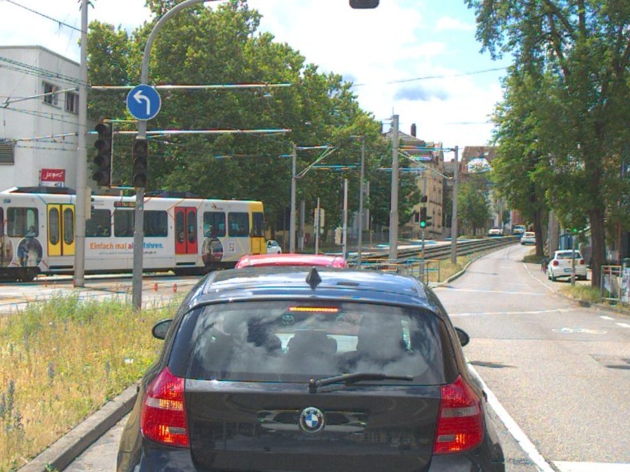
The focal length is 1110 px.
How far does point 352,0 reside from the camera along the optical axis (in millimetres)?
18732

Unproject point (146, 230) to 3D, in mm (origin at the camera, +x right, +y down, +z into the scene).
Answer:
(-7451, -239, 48746)

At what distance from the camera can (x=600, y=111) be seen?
36.9 metres

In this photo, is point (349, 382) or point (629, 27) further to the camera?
point (629, 27)

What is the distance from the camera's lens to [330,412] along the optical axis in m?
4.37

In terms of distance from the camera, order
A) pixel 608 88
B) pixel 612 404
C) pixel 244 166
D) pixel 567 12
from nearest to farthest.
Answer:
pixel 612 404 → pixel 608 88 → pixel 567 12 → pixel 244 166

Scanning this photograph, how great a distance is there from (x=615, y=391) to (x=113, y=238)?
36665 mm

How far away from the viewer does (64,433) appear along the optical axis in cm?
844

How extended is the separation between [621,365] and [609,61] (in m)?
22.2

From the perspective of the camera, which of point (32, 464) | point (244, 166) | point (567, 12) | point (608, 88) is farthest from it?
point (244, 166)

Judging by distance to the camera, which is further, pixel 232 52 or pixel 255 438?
pixel 232 52

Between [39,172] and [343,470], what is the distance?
66230mm

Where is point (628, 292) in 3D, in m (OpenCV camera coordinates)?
(8.60, 1.49, 30.95)

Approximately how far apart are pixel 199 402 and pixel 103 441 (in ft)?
15.3

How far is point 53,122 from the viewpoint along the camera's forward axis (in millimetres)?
70141

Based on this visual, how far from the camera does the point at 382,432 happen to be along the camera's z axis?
4339 millimetres

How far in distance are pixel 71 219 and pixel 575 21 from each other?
69.4 feet

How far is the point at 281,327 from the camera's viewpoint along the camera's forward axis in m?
6.14

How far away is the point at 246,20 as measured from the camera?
256 feet

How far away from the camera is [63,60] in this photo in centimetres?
7123

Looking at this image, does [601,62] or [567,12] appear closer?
[601,62]

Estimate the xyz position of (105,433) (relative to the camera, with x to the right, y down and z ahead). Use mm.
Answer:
(-1673, 1497, 8774)

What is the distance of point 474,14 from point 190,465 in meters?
36.0
